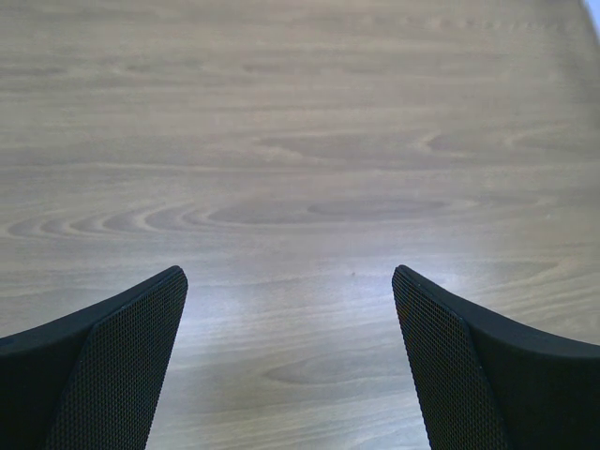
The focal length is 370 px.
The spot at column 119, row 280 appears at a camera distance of 32 cm.
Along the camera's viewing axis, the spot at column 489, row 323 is 9 cm out.
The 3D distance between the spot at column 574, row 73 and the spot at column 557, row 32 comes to 7 cm.
